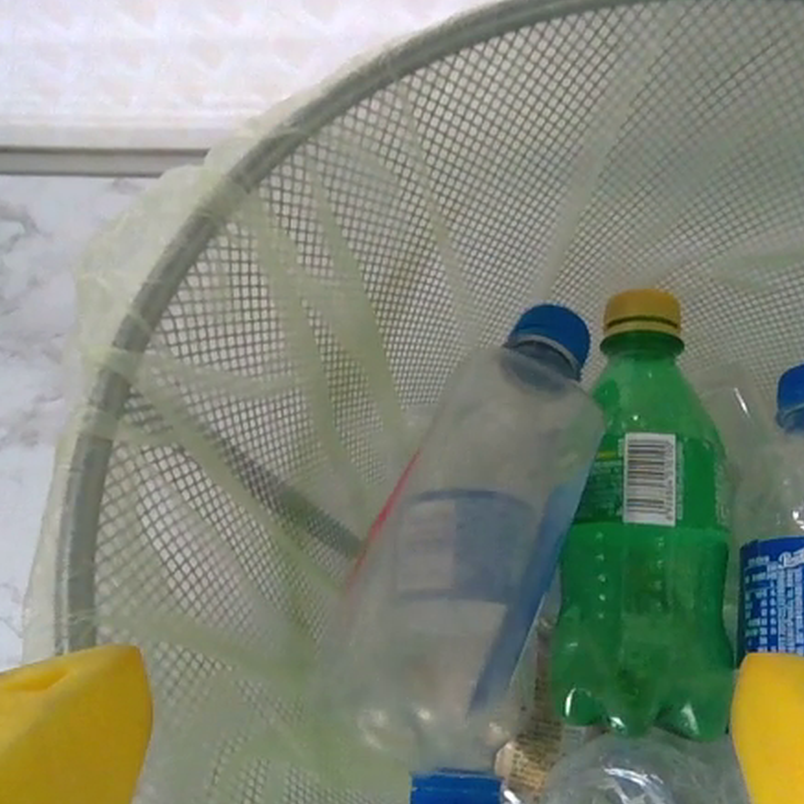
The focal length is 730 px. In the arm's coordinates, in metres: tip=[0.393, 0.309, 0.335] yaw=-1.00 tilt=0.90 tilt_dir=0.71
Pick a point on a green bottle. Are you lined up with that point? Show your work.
Green bottle: at (641, 641)
Where the gripper would land if lowered vertically: (530, 734)
Error right in the picture ≈ 0.039 m
Error up in the picture ≈ 0.027 m
Picture right, in the arm's axes = (cos(yaw), sin(yaw)) = (cos(-1.00), sin(-1.00)) = (0.540, -0.841)
Picture up, in the arm's axes = (-sin(yaw), cos(yaw)) = (0.841, 0.540)
Move = error right × picture right + error up × picture up = 0.039 × (0.540, -0.841) + 0.027 × (0.841, 0.540) = (0.044, -0.018) m
New position = tip + move = (0.393, 0.309) + (0.044, -0.018) = (0.437, 0.291) m
Distance to move = √(0.044² + (-0.018)²) = 0.048 m
Lined up (within 0.02 m)? 0.048 ≥ 0.02, so no
